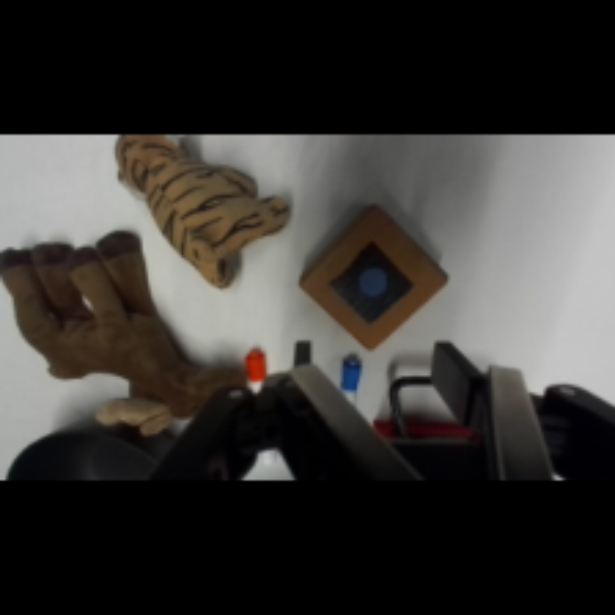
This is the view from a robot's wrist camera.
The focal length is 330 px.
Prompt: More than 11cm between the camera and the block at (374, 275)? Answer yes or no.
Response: yes

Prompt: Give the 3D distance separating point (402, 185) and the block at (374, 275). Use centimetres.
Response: 9cm

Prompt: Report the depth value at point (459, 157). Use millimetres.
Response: 276mm

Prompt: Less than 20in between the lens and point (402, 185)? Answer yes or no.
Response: yes

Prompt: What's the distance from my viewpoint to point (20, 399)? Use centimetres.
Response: 36cm

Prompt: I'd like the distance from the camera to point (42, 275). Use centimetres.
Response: 30cm

